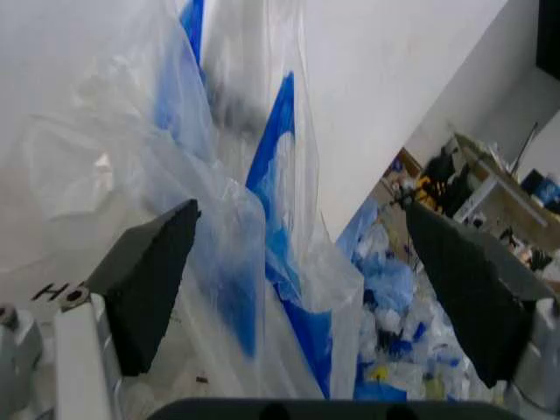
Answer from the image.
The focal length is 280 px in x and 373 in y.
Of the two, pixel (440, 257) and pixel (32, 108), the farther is pixel (32, 108).
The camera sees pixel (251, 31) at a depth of 27.1 cm.
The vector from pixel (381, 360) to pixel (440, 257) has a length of 96.4 cm.
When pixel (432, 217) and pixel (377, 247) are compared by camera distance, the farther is pixel (377, 247).
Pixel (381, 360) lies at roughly 94.6 cm from the camera.
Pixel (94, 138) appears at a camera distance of 25.1 cm.
